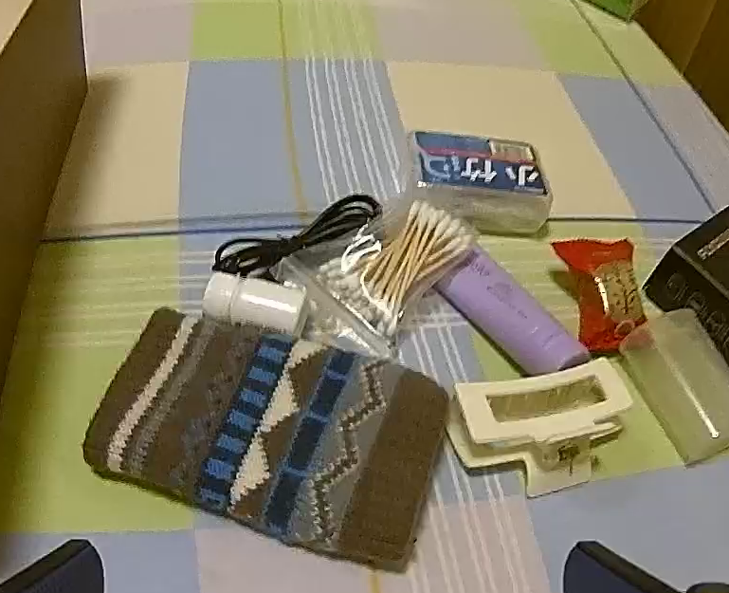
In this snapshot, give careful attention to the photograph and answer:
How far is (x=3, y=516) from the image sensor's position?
0.252 metres

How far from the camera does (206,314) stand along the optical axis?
1.061ft

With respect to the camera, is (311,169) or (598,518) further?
(311,169)

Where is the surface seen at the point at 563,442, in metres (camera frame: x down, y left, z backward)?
(0.061, -0.085, -0.288)

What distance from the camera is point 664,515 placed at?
29.9 cm

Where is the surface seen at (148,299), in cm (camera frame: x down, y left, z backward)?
(0.0, 10.7, -33.8)

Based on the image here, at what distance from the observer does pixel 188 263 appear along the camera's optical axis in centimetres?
35.7

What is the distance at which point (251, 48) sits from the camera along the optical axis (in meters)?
0.495

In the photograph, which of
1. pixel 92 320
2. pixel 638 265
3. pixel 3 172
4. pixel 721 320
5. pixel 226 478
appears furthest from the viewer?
pixel 638 265

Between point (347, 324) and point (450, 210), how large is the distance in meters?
0.098

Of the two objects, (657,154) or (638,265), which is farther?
(657,154)

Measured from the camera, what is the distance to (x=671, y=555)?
28.6cm

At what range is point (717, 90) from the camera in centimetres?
95.5

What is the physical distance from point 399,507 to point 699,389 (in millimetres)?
171

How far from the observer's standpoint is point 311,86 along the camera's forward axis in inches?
18.67

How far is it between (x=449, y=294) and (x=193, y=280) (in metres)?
0.131

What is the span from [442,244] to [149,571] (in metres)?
0.211

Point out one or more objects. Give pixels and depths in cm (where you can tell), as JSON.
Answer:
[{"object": "clear case", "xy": [683, 384]}, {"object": "checked tablecloth", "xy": [447, 56], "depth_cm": 52.8}, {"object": "knitted pouch", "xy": [267, 436], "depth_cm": 27.3}, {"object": "white bottle", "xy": [252, 303], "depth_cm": 31.9}, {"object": "red candy", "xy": [604, 289], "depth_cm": 35.3}, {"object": "purple tube", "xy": [514, 318], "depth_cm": 33.6}]
